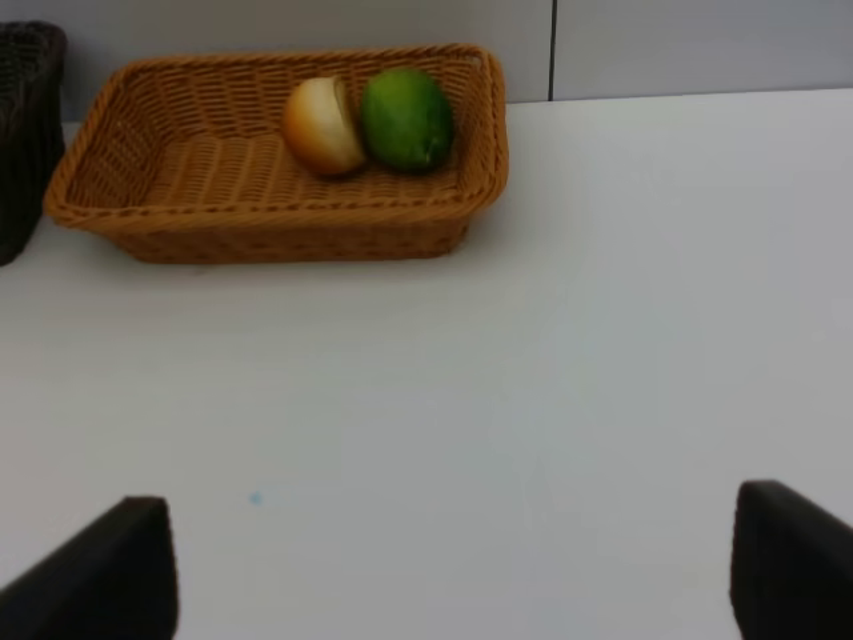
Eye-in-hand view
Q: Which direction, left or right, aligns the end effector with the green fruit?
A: left
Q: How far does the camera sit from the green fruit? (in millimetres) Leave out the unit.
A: 522
